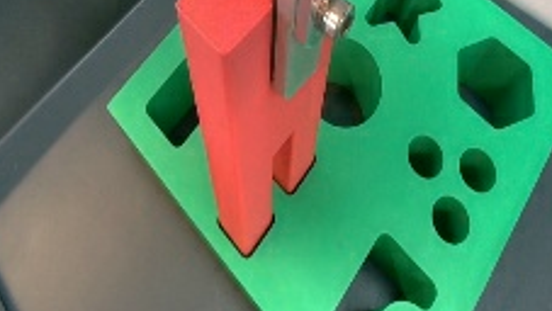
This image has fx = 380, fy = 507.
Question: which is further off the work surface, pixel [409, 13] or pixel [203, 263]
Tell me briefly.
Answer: Of pixel [409, 13] and pixel [203, 263], pixel [409, 13] is higher.

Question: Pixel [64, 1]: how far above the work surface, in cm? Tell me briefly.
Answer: Pixel [64, 1] is 3.8 cm above the work surface.

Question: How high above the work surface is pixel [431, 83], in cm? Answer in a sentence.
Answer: Measured up from the work surface, pixel [431, 83] is at 5.0 cm.

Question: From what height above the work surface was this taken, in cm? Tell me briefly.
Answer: The camera is 27.2 cm above the work surface.

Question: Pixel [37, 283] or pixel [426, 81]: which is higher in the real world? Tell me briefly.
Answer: Of pixel [37, 283] and pixel [426, 81], pixel [426, 81] is higher.

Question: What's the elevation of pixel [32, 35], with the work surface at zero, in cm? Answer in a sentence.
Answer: Measured up from the work surface, pixel [32, 35] is at 3.6 cm.

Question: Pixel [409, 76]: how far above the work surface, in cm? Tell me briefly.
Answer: Pixel [409, 76] is 5.0 cm above the work surface.

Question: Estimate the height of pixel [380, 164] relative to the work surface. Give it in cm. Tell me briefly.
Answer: Pixel [380, 164] is 5.0 cm above the work surface.

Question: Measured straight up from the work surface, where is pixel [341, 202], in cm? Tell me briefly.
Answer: Pixel [341, 202] is 4.9 cm above the work surface.

